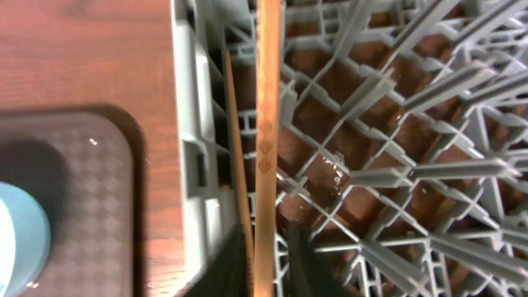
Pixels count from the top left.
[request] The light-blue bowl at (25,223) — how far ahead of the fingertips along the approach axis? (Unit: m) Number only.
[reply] 0.087
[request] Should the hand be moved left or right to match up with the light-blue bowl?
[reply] left
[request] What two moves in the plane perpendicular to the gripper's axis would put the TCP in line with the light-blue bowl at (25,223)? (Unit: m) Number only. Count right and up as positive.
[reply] -0.182, -0.067
